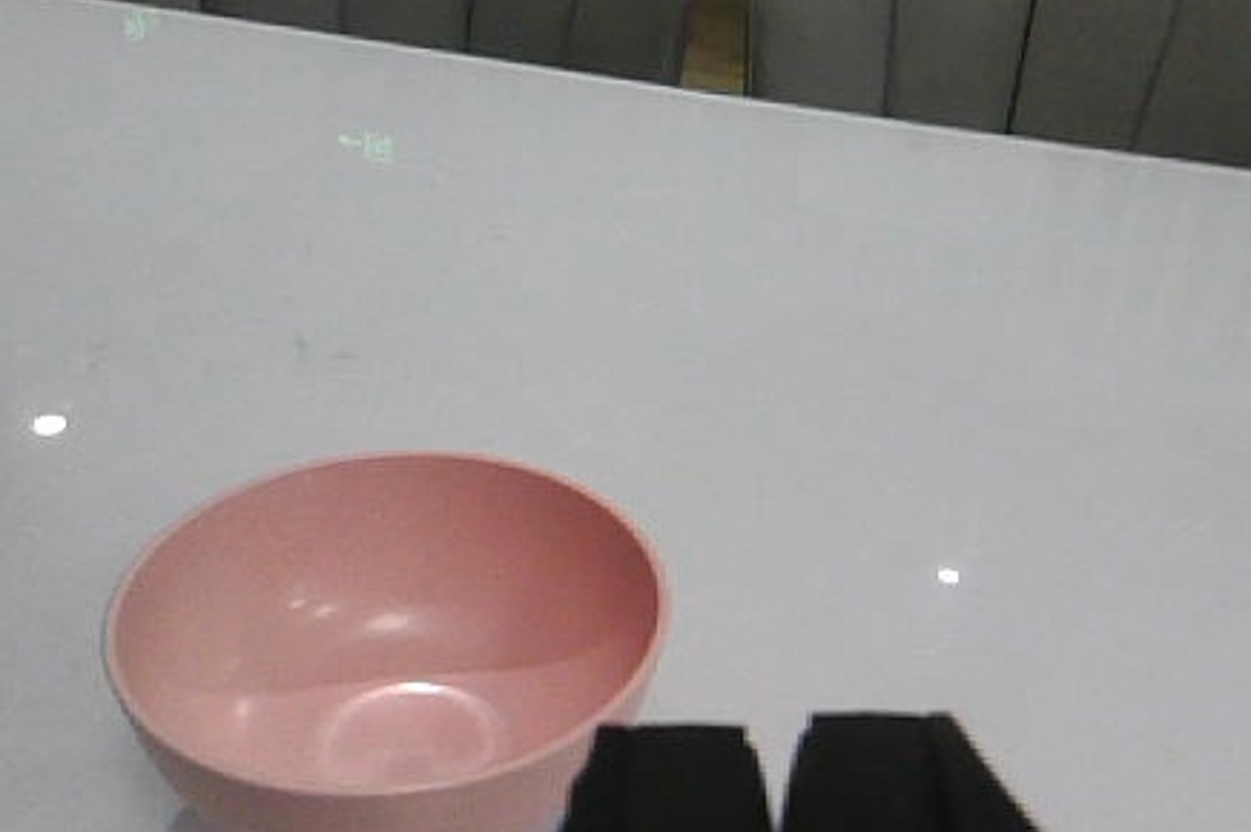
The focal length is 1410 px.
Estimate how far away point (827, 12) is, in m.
1.17
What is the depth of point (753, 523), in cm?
49.7
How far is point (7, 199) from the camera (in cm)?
67.3
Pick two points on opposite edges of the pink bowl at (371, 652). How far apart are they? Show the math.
Actual size ≈ 13.1 cm
Edge pixels: (107, 664), (652, 664)
Size in the image = 652 − 107 = 545 px
